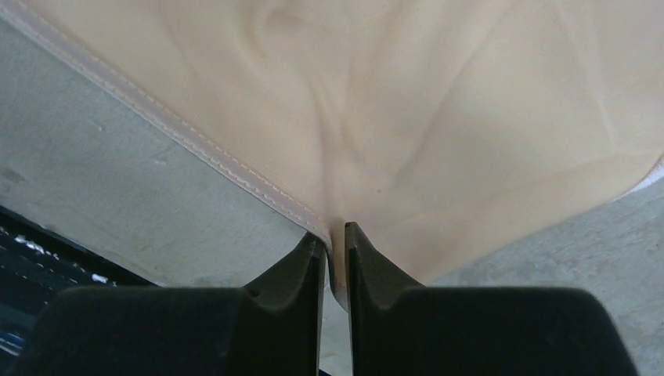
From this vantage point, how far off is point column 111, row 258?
17.7 cm
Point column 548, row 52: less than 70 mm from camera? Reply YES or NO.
NO
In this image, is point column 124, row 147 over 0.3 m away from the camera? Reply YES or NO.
NO
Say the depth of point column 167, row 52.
14.4 cm
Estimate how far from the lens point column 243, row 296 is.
3.9 cm
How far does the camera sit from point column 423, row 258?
18.8 cm
